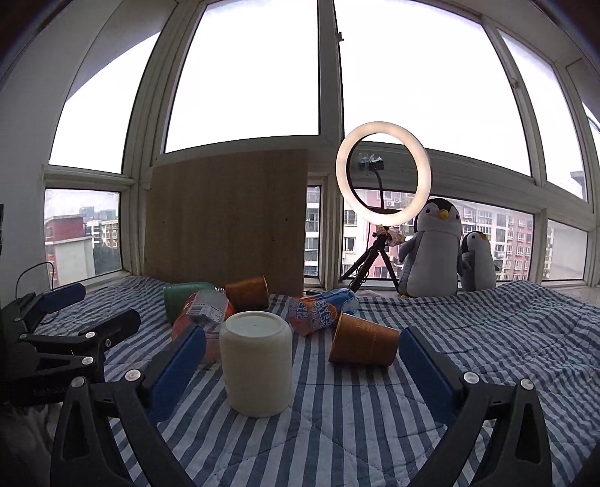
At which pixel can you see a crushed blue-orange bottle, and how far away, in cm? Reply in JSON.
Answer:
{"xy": [323, 309], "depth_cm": 38.3}

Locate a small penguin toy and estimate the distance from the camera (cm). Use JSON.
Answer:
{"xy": [478, 262], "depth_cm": 55.4}

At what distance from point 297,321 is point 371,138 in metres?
0.555

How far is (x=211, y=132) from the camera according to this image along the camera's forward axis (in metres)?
0.681

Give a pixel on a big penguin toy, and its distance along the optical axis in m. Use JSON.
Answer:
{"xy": [431, 251], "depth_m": 0.563}

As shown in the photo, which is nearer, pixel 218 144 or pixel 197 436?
pixel 197 436

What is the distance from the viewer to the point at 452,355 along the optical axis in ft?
0.930

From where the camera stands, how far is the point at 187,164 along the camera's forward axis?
0.646 m

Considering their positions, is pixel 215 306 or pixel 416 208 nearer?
pixel 215 306

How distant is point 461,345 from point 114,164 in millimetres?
1168

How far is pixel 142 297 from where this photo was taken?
50.2 centimetres

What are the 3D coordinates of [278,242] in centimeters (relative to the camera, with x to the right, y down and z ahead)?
(-5.9, -4.6, 61.6)

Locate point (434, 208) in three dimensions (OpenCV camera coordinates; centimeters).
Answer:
(37.7, -14.4, 56.1)

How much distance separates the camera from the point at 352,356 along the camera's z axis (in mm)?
275

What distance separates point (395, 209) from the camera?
0.529m

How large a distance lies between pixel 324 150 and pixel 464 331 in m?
0.587

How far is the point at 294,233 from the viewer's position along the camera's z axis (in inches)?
24.05

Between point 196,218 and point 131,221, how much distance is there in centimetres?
35.0

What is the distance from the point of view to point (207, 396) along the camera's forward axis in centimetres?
21.6

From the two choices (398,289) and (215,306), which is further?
(398,289)
